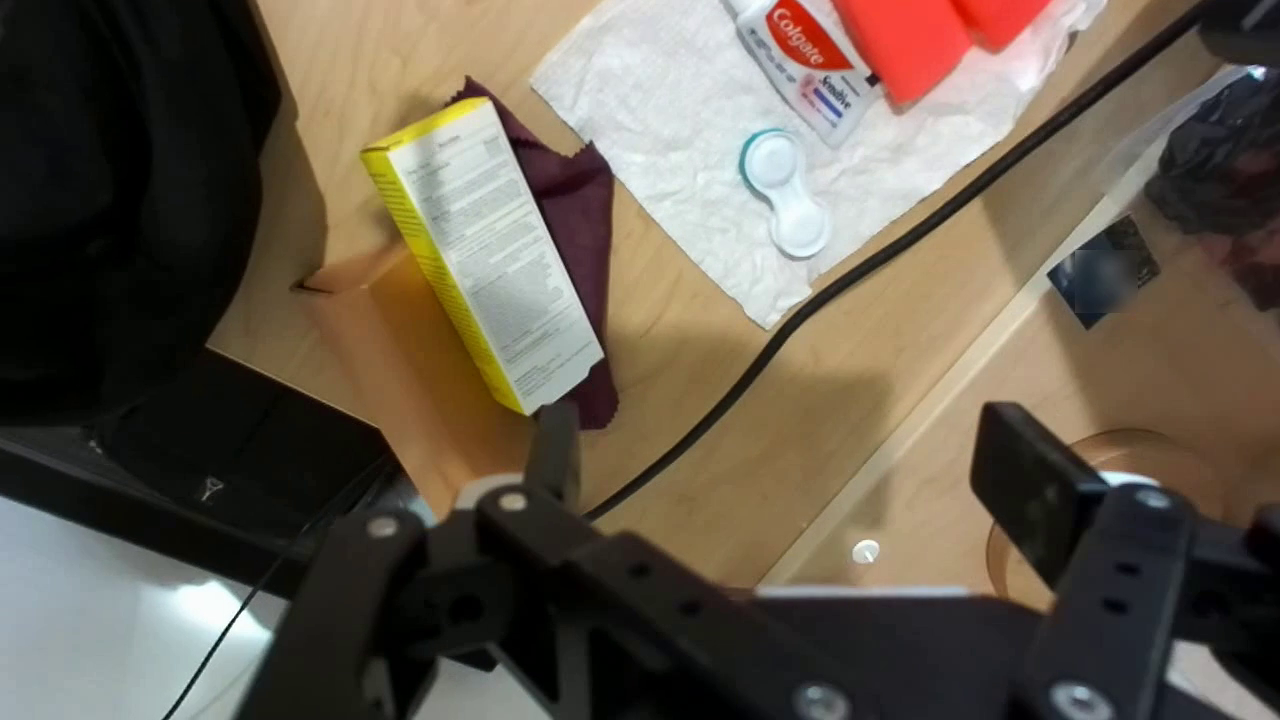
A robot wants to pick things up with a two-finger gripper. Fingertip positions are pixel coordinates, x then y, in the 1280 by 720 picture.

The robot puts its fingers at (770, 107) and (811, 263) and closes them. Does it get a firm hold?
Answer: Yes

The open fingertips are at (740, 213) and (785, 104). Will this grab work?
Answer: Yes

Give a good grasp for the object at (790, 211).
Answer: [[740, 118], [820, 259]]

